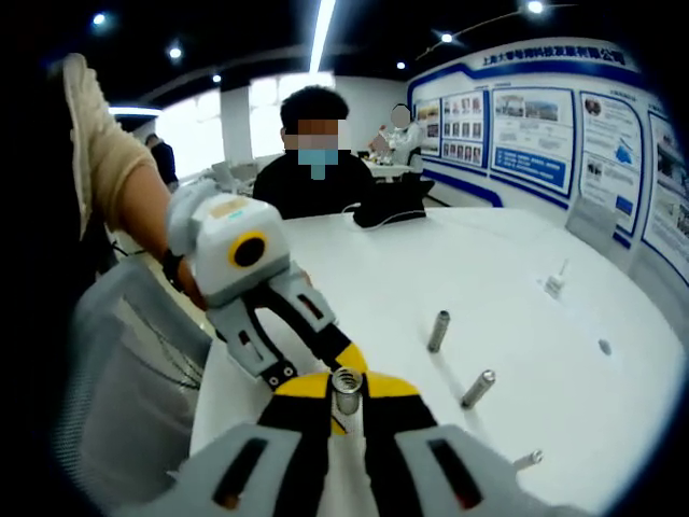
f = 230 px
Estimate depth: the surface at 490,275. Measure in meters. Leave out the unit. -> 0.376
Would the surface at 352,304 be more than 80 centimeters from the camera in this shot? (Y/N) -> N.
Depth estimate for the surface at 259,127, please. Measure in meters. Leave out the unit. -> 3.621
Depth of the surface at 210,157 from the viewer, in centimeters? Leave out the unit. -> 361.2
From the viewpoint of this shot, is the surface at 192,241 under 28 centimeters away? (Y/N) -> Y.
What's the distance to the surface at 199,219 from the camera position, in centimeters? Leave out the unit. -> 11.8
